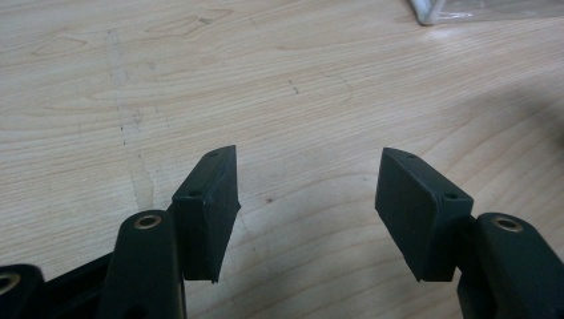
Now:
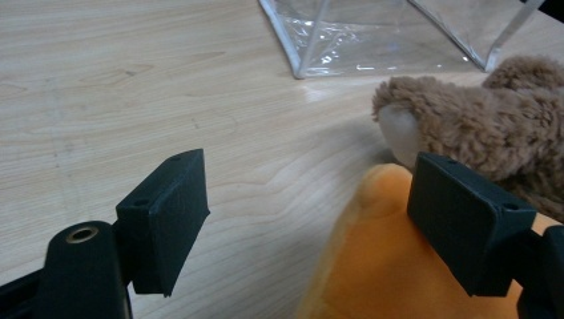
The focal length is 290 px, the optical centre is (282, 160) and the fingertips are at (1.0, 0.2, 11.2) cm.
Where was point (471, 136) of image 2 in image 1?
out of view
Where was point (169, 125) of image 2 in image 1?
[260, 89]
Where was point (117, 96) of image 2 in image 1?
[191, 50]
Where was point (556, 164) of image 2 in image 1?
out of view
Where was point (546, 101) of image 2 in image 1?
out of view
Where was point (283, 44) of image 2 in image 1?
out of view
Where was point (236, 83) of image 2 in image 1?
[341, 31]
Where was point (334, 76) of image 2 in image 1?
[475, 21]
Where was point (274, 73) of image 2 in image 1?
[391, 18]
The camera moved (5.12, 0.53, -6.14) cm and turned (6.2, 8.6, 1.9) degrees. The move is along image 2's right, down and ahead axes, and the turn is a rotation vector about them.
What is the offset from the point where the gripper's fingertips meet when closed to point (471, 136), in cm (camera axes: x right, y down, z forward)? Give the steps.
Same point in image 1: out of view, so can't triangulate
Depth by eye ≈ 16.6 cm
Right of the camera ≈ 11.0 cm
Down from the camera ≈ -1.4 cm
Offset = (right, down, depth) - fingertips = (11.0, -1.4, 16.6) - (1.0, 0.2, 11.2) = (10.0, -1.6, 5.4) cm
Would the fingertips close on that exact spot? no
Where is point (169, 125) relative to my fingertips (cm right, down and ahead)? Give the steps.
Same point in image 1: (260, 89)
Lens distortion: small
Corrected for the turn = (260, 89) rotated by (-6.2, -8.6, -1.9) degrees = (214, 122)
Shift in x = 214 - 169 = 45 px
Pixels from centre = 214 - 282 = -68 px
Depth = (focal length * move right - pixels from centre * move ahead) / shift = (290 * 5.12 - (-68) * (-6.14)) / 45 = (1484.8 - 417.52) / 45 = 1067.28 / 45 = 23.7 cm
Right of the camera = (x - centre x) * depth / focal length = (169 - 282) * 23.7 / 290 = -9.2 cm
Down from the camera = (y - centre y) * depth / focal length = (125 - 160) * 23.7 / 290 = -2.9 cm
Offset = (right, down, depth) - fingertips = (-9.2, -2.9, 23.7) - (1.0, 0.2, 11.2) = (-10.2, -3.1, 12.5) cm
Would the fingertips close on that exact spot? no
